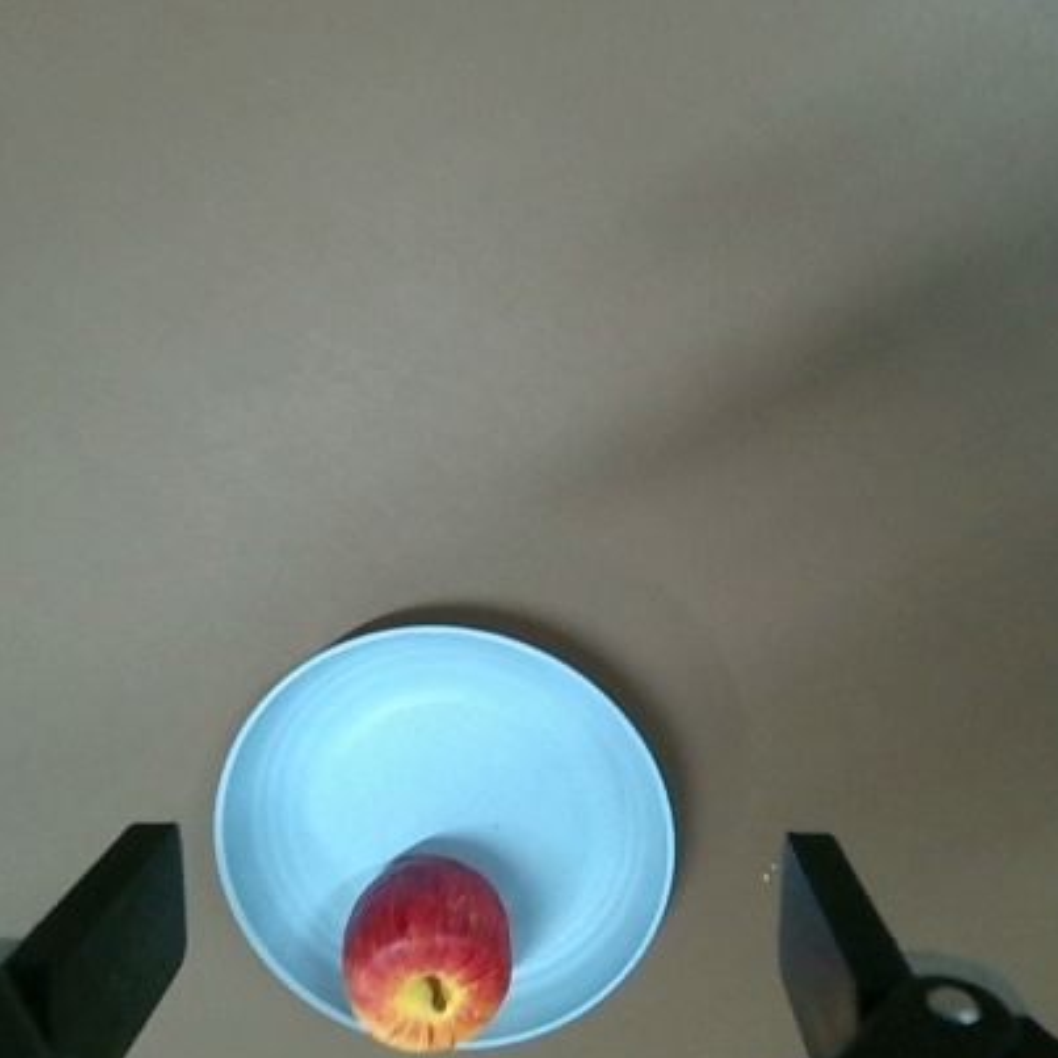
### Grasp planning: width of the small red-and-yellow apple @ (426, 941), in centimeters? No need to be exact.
7 cm.

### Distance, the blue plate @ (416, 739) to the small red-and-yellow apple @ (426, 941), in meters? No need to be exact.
0.08 m.

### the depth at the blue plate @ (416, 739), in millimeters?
447 mm.

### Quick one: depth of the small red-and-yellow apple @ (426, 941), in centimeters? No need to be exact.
41 cm.

